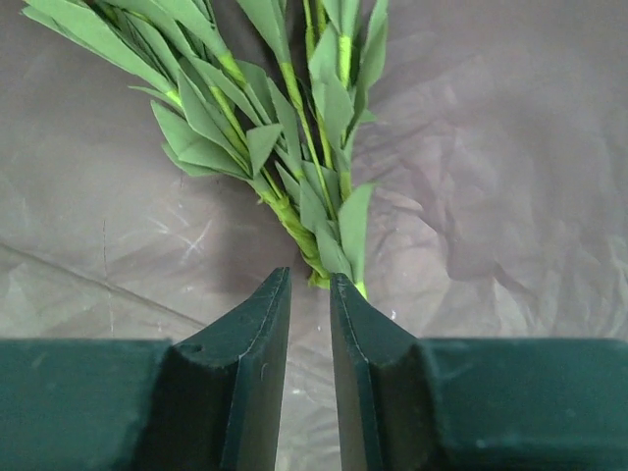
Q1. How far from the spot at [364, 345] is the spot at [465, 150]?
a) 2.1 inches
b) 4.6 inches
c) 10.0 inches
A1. b)

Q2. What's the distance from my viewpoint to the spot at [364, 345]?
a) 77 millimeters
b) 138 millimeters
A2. a)

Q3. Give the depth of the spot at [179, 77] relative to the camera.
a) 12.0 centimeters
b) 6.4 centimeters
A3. a)

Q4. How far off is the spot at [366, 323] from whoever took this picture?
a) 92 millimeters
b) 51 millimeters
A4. a)

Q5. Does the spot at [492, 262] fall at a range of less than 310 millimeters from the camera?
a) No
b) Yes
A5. b)

